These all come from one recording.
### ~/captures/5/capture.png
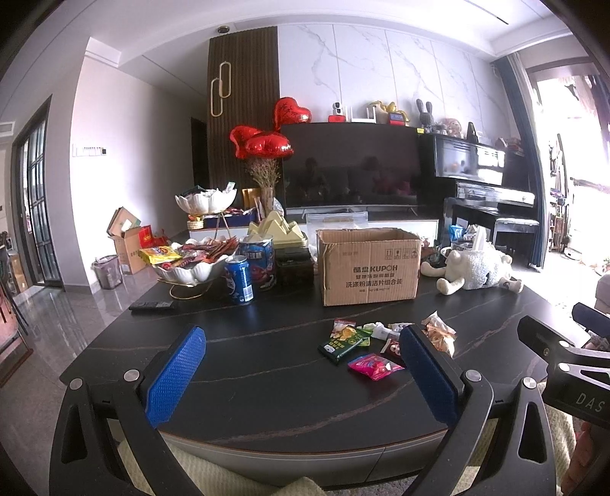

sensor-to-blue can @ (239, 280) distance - 537 millimetres
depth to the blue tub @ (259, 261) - 602 millimetres
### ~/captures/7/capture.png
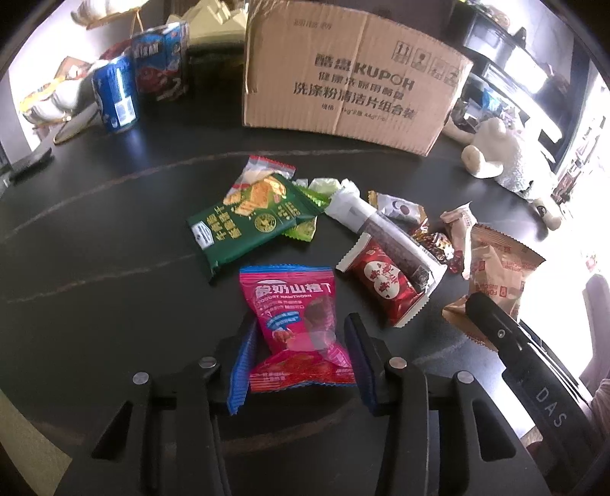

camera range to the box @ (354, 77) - 170 millimetres
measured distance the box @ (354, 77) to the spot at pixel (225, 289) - 219 millimetres
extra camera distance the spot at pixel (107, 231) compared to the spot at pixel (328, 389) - 26 millimetres
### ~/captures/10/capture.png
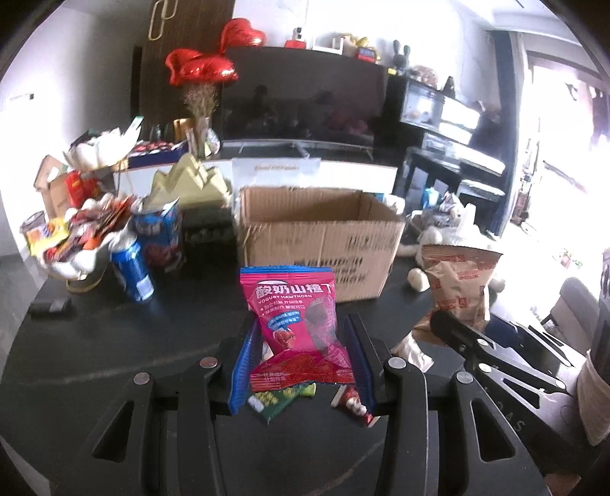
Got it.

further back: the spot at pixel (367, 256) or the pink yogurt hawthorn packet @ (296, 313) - the spot at pixel (367, 256)
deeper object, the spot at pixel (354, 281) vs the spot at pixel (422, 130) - the spot at pixel (422, 130)
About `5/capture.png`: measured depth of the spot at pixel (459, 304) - 487 millimetres
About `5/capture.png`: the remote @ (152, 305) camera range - 531 millimetres
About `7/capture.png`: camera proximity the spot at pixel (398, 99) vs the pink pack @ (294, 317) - the pink pack @ (294, 317)
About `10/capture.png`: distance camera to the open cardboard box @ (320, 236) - 292 millimetres
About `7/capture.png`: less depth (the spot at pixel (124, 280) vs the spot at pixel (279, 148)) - the spot at pixel (124, 280)
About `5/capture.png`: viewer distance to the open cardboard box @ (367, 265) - 492 millimetres
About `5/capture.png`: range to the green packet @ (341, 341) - 397 millimetres
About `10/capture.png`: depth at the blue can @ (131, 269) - 296 millimetres
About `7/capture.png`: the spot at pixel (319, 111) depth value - 209 millimetres
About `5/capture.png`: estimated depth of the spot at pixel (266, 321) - 495 millimetres
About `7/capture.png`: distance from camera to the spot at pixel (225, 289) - 141 millimetres
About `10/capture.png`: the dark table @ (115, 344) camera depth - 262 millimetres
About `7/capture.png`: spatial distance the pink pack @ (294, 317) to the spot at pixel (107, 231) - 173 millimetres
